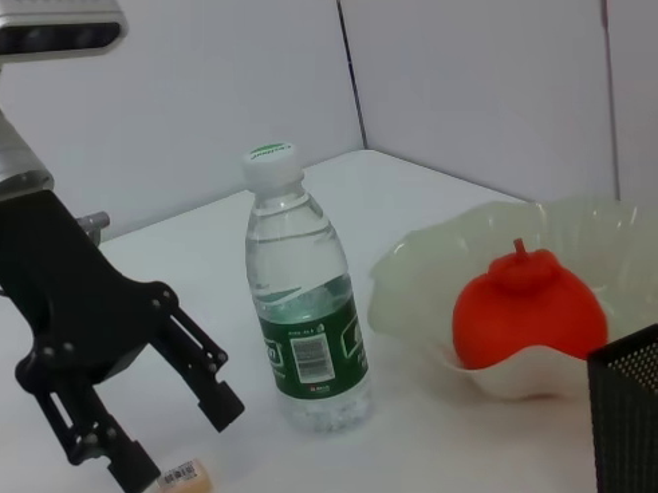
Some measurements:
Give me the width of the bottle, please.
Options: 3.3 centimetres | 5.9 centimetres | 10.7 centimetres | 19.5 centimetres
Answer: 5.9 centimetres
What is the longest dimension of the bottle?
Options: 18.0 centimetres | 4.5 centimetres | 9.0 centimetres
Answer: 18.0 centimetres
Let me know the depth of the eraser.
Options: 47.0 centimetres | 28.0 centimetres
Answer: 47.0 centimetres
